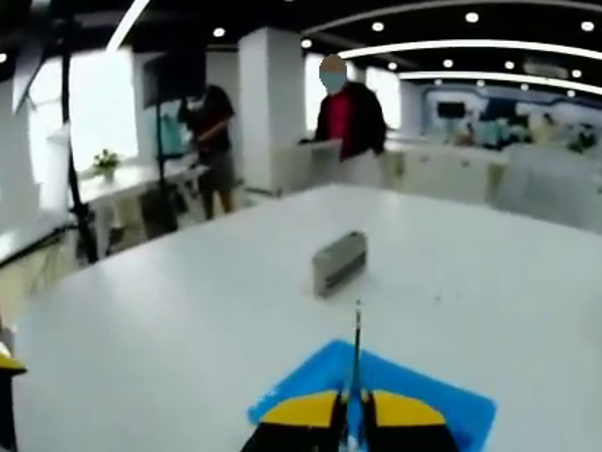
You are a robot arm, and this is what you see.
Operator: Depth to the surface at (127,217), please. Measure in m.
Robot: Approximately 2.70 meters.
Operator: depth from camera for the surface at (257,94)
Measure in m.
Robot: Approximately 3.94 meters.
Operator: From this vantage point, how far off is the surface at (480,8)? Measure in m.
Robot: Approximately 2.60 meters.
Operator: Looking at this photo, what's the depth of the surface at (521,123)? Measure in m.
Robot: Approximately 3.92 meters.
Operator: Which is more close to camera, the surface at (169,223) or the surface at (591,191)?
Robot: The surface at (591,191).
